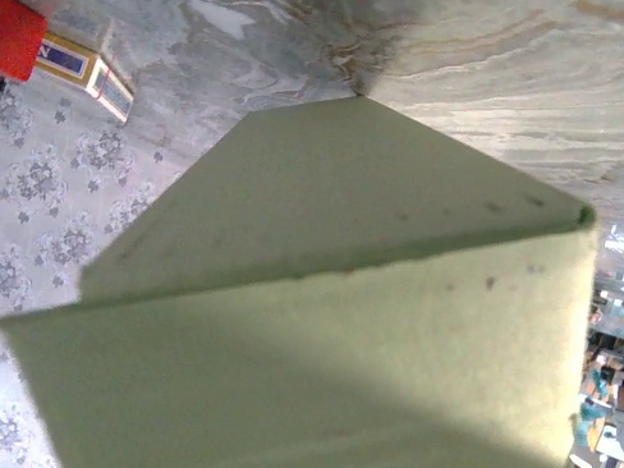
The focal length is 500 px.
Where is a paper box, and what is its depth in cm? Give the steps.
Position in the image: (315, 362)
Edges: (9, 345), (583, 345)
Size in the image = 583 - 9 = 574 px
Physical size: about 4.8 cm
Distance = focal length * physical size / size in the image = 500 * 4.8 / 574 = 4.2 cm
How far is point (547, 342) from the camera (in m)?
0.05
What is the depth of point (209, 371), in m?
0.04
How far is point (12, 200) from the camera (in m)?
0.60
